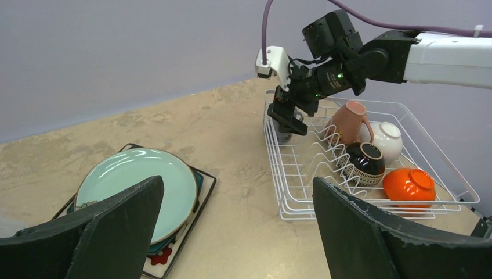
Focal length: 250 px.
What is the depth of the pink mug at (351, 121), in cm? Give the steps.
True size ≈ 9.6 cm
Edges: (327, 123), (368, 120)
Size in the image = sqrt((368 - 327)^2 + (123 - 120)^2) = 41 px
Depth = focal length * true size / size in the image = 250 * 9.6 / 41 = 58.5 cm
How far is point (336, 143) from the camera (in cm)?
61.8
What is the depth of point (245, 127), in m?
0.673
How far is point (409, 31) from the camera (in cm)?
35.3
